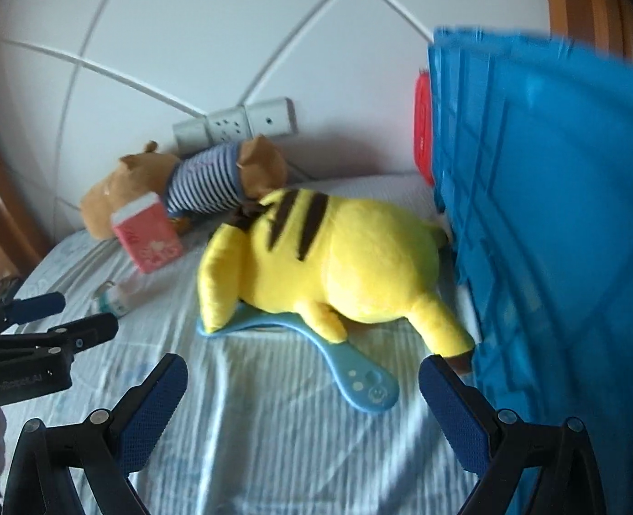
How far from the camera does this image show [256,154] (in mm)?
429

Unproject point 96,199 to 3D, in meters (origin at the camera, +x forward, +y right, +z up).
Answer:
(0.446, -0.453, 0.128)

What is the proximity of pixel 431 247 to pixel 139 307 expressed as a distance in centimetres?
41.2

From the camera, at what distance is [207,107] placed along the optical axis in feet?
1.585

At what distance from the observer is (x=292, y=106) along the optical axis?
49.8 centimetres

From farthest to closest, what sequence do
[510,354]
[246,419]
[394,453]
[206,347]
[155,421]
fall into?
1. [206,347]
2. [246,419]
3. [394,453]
4. [510,354]
5. [155,421]

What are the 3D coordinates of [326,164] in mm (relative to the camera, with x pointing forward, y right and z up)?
(585, 23, 201)

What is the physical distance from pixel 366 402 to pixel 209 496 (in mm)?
184

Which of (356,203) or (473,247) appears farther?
(356,203)

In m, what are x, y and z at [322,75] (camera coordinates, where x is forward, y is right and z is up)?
(0.458, 0.016, 0.348)

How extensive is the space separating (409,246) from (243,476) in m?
0.268

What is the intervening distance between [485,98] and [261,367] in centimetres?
32.8

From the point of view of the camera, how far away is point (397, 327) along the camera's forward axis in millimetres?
305

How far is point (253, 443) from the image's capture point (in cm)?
22.8

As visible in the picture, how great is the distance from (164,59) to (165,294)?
1.507 ft

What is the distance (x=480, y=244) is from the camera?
7.42 inches

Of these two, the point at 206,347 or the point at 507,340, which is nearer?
the point at 507,340

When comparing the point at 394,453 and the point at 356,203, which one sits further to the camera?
the point at 356,203

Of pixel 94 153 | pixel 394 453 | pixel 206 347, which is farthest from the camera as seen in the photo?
pixel 94 153

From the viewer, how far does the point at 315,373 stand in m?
0.279

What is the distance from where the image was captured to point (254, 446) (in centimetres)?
22.5

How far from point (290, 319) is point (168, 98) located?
1.656 feet

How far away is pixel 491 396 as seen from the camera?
152mm
